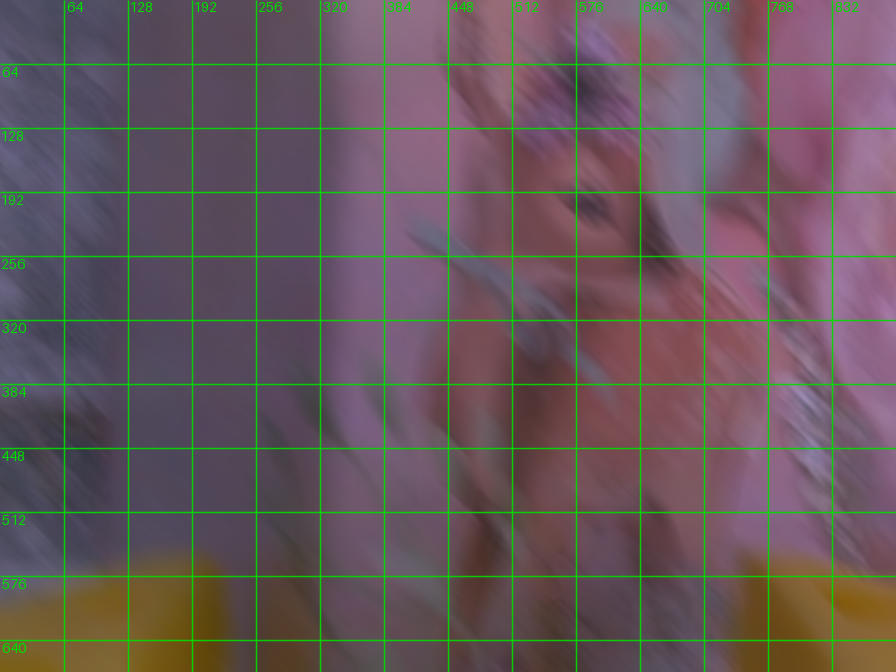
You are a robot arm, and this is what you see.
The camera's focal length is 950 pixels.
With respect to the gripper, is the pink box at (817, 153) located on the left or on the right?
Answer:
right
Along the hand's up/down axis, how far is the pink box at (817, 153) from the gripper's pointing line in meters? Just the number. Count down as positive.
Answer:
-0.031
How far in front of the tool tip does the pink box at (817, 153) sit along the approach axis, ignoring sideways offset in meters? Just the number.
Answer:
0.046
